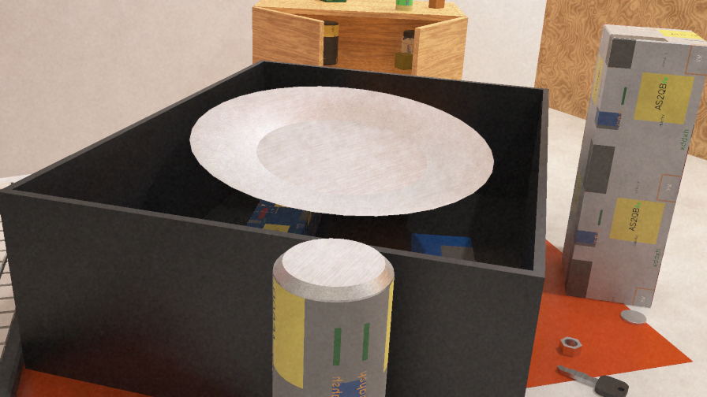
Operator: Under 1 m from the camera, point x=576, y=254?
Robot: yes
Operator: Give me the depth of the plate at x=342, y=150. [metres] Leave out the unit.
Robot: 0.565
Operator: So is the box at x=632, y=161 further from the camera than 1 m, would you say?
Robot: no
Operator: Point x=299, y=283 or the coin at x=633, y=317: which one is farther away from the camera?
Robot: coin at x=633, y=317
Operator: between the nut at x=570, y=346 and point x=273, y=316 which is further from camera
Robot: nut at x=570, y=346
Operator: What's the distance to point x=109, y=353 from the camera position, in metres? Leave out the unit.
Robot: 0.419
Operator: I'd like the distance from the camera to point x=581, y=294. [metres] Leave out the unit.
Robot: 0.554
